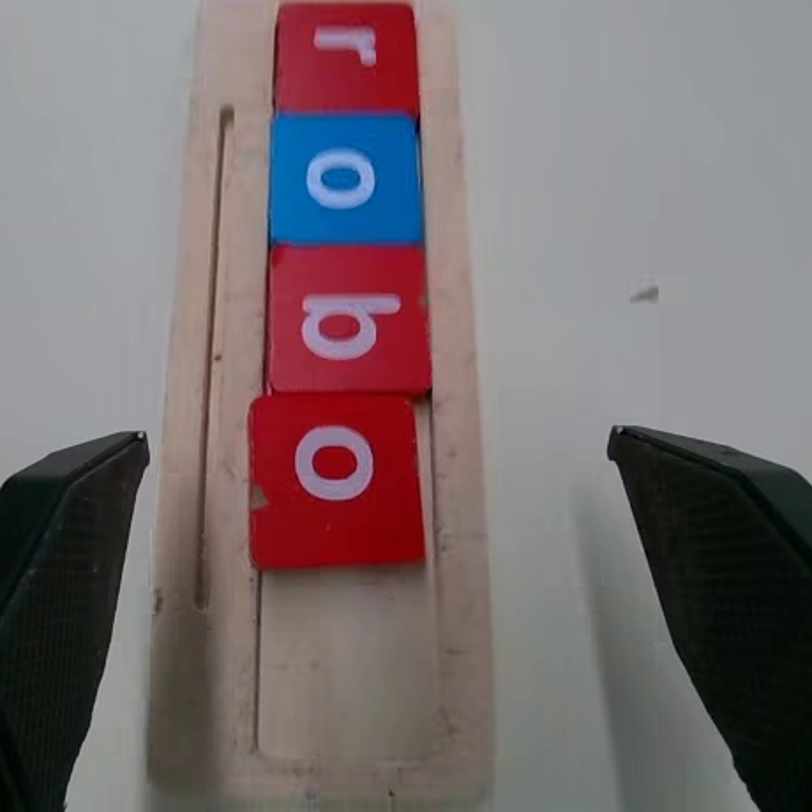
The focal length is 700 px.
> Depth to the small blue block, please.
5.5 inches
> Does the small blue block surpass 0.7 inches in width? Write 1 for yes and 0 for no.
1
